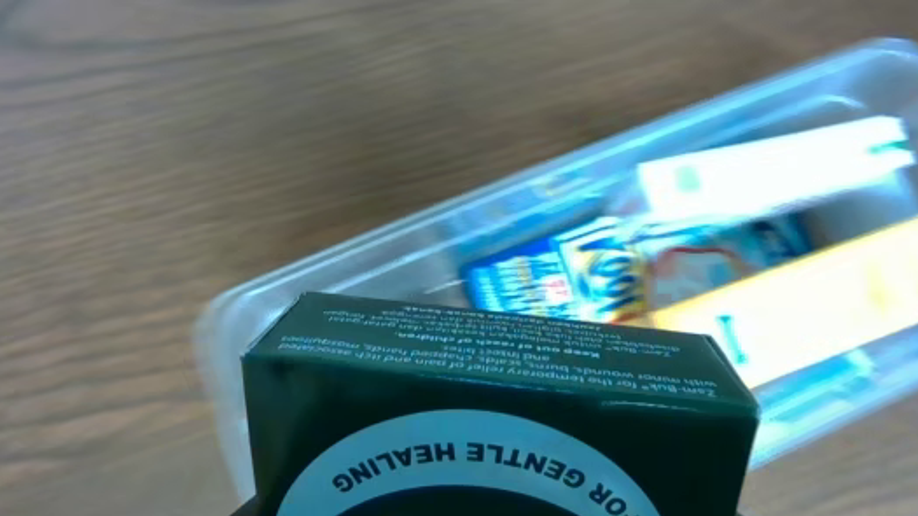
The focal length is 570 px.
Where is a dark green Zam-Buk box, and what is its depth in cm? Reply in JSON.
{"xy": [502, 453], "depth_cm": 6.9}
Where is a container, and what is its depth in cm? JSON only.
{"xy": [883, 79], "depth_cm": 24.5}
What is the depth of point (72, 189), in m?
0.31
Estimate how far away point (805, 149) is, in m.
0.25
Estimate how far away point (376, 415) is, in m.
0.07
